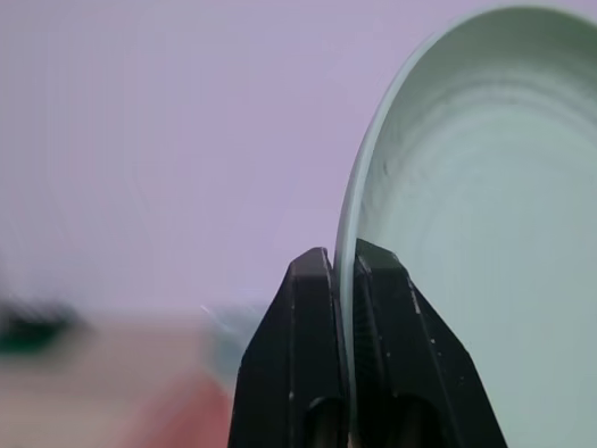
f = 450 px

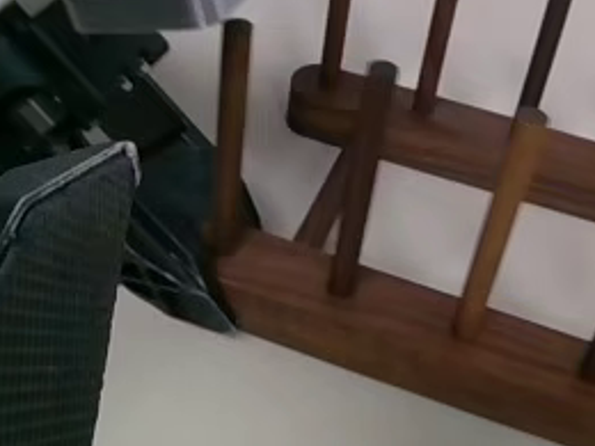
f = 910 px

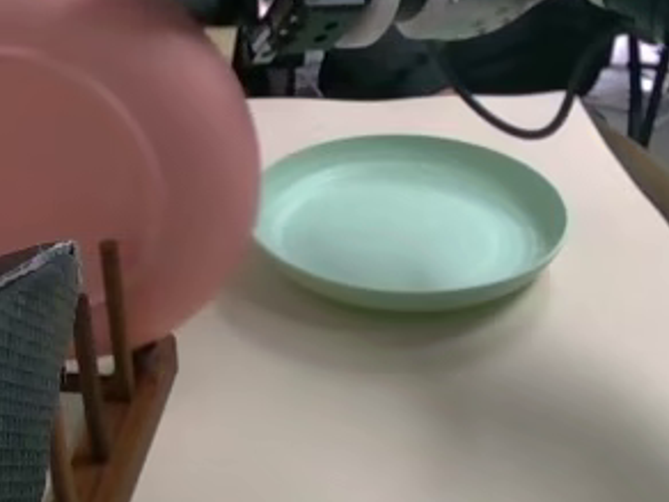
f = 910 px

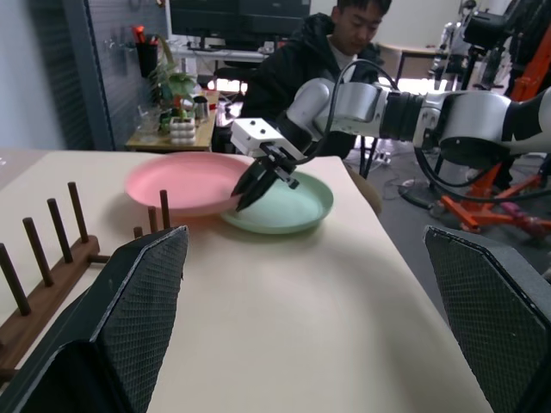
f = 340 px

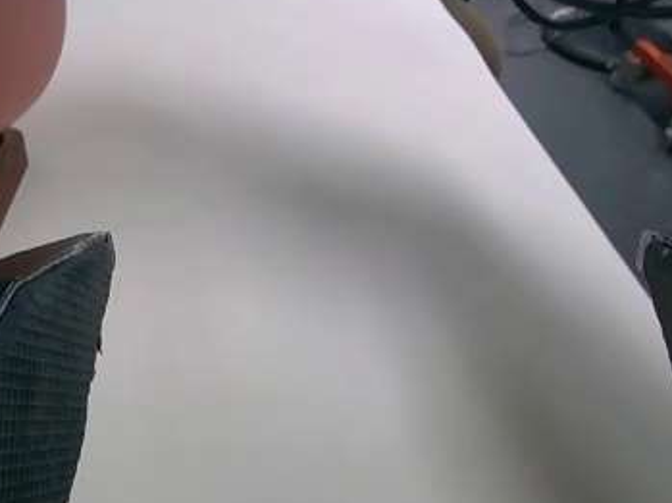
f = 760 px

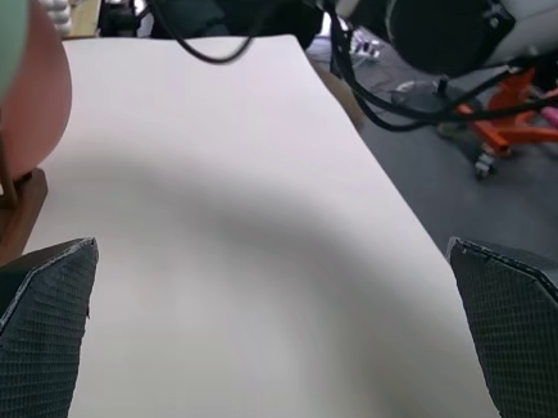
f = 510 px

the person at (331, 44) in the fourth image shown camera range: 104.4 centimeters
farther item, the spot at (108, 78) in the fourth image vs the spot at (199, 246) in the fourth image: the spot at (108, 78) in the fourth image
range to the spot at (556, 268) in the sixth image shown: 8.0 centimeters
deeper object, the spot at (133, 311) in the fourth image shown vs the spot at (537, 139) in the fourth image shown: the spot at (537, 139) in the fourth image shown
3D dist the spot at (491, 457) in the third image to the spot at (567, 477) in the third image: 3.2 centimeters
